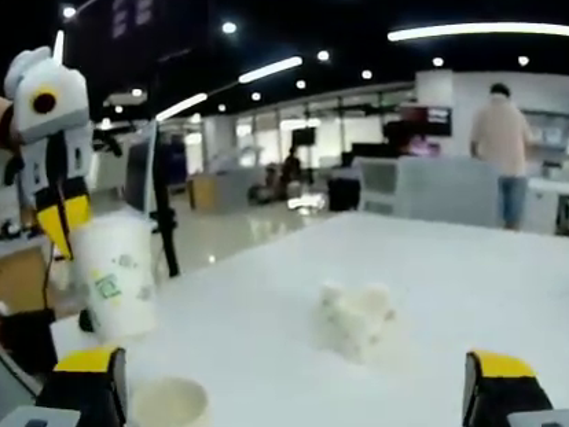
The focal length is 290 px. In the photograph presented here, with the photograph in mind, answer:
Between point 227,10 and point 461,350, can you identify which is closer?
point 461,350

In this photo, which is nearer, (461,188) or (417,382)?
(417,382)

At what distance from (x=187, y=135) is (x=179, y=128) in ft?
0.806

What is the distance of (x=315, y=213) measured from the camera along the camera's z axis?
4854mm

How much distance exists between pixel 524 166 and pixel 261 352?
255.8cm

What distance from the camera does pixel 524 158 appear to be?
181.2cm

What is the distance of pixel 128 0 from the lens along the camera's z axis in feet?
1.737

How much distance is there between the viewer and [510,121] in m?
1.794

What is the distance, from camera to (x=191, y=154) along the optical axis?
549.8cm

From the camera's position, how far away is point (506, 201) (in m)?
1.946

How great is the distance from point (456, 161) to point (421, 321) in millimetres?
842

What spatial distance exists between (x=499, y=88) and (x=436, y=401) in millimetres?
2694

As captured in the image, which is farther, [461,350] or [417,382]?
[461,350]

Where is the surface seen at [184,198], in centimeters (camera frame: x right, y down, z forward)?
(-205.6, -32.3, 580.1)

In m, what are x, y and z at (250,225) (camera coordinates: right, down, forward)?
(-0.515, 0.188, 4.464)

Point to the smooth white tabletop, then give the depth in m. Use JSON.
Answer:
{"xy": [415, 304], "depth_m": 0.489}

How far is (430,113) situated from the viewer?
2.680 meters

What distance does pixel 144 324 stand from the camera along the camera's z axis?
17.5cm
